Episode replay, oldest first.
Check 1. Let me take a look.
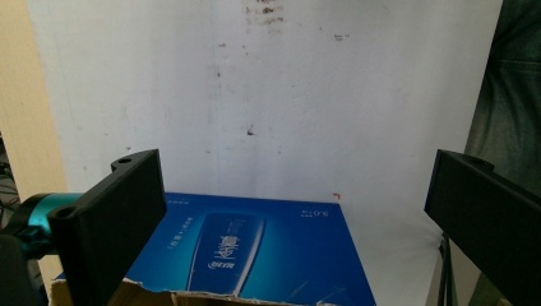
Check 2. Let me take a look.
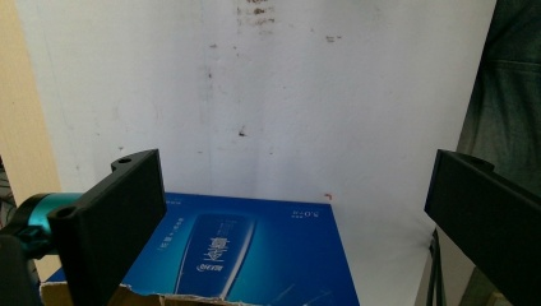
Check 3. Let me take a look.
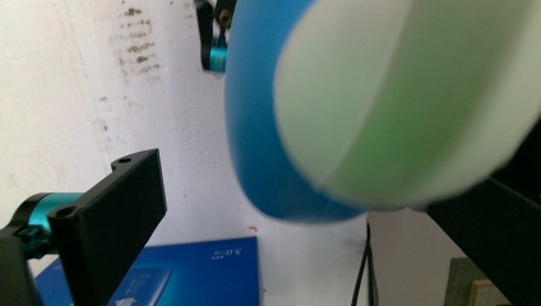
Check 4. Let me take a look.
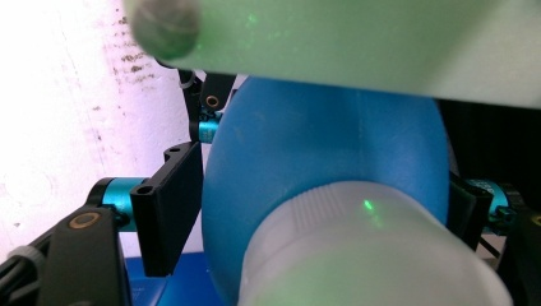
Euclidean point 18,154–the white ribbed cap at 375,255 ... 38.2 centimetres
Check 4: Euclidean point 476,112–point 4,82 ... 52.2 centimetres
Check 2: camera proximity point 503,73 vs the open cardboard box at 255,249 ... the open cardboard box at 255,249
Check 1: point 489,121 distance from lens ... 38.3 centimetres
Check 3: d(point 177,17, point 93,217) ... 27.0 centimetres
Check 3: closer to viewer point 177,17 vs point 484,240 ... point 484,240
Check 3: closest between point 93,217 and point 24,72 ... point 93,217
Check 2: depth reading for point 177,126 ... 33.4 centimetres
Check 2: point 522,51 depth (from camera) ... 36.2 centimetres
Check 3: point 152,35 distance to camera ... 28.3 centimetres
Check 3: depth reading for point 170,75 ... 29.5 centimetres
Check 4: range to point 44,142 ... 29.5 centimetres
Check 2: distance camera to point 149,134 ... 33.9 centimetres
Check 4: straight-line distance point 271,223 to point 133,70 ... 27.4 centimetres
